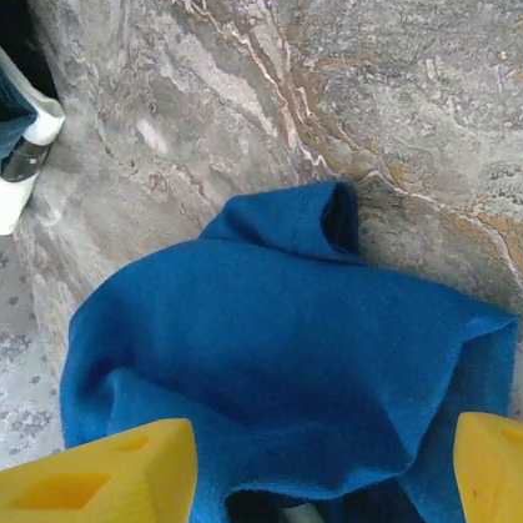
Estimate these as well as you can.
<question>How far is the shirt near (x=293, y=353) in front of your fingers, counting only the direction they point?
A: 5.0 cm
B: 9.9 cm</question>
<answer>A</answer>
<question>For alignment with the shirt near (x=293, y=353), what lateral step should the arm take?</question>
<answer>left 0.9 cm</answer>
